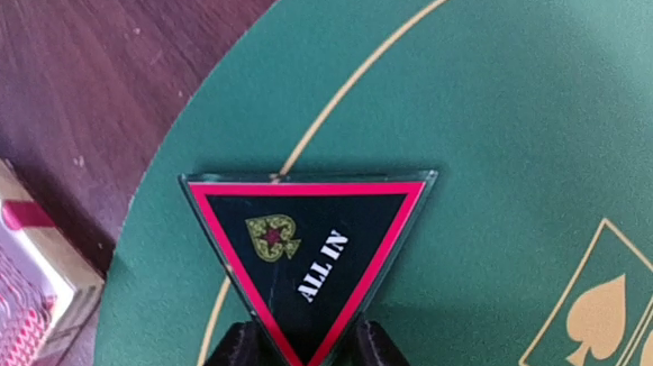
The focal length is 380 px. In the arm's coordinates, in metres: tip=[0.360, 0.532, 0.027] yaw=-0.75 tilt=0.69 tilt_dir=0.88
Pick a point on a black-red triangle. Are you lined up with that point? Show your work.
Black-red triangle: at (305, 253)
Where the gripper would land if lowered vertically: (305, 341)
Gap right in the image ≈ 0.001 m
Gap up in the image ≈ 0.025 m
Image right, in the arm's axes = (cos(yaw), sin(yaw)) = (cos(-0.75), sin(-0.75)) = (0.732, -0.682)
Image up, in the arm's axes = (-sin(yaw), cos(yaw)) = (0.682, 0.732)
Move = gap right * image right + gap up * image up = 0.001 * (0.732, -0.682) + 0.025 * (0.682, 0.732) = (0.018, 0.018) m
Goal = tip + move = (0.360, 0.532) + (0.018, 0.018) = (0.378, 0.550) m
Length of the move = sqrt(0.018^2 + 0.018^2) = 0.025 m
Lined up (within 0.02 m)? 0.025 >= 0.02, so no
